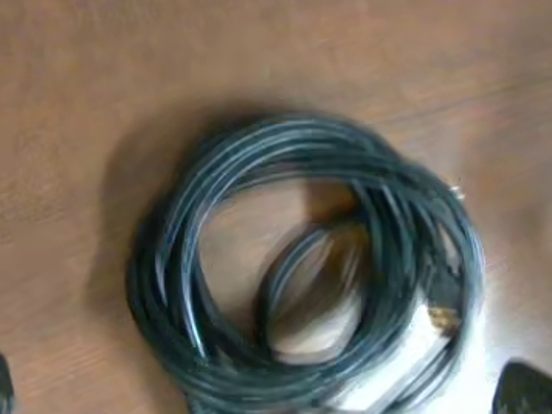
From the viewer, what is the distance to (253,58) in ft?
0.71

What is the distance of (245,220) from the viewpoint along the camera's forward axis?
0.21 m

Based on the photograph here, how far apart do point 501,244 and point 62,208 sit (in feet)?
0.71

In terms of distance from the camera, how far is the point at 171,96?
20.2 cm

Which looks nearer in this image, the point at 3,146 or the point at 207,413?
the point at 3,146

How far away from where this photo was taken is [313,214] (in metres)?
0.23

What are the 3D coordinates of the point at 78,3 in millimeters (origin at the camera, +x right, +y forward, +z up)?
(-75, 188, 77)

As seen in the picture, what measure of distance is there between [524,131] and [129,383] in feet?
0.77

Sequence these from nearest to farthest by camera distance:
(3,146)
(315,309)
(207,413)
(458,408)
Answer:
(3,146)
(207,413)
(315,309)
(458,408)

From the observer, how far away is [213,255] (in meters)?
0.21

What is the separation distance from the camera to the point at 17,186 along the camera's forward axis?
0.18 metres

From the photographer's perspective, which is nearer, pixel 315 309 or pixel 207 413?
pixel 207 413

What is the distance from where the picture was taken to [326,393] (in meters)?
0.22

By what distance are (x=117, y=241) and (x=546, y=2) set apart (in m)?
0.26

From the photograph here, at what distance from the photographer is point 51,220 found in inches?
7.27

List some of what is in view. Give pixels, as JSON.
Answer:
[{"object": "cables", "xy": [293, 282]}]

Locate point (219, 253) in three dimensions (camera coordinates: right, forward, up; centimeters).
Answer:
(-2.4, 21.0, -1.9)

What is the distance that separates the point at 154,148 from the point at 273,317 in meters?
0.09
